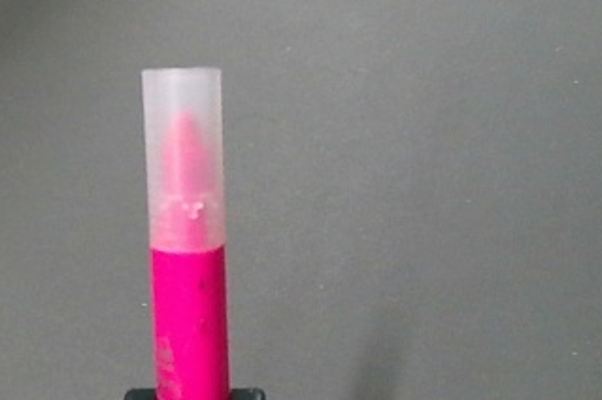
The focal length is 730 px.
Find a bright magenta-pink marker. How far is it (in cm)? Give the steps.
Position in the image: (182, 99)
Edge pixels: (155, 352), (227, 350)
Span in the image = √((227 − 155)² + (352 − 350)²) = 72 px
Actual span ≈ 1.4 cm
Distance from the camera = focal length × actual span / span in the image = 730 × 1.4 / 72 = 14.2 cm
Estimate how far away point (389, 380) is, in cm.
27.9
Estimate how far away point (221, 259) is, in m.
0.142
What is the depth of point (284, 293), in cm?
30.8
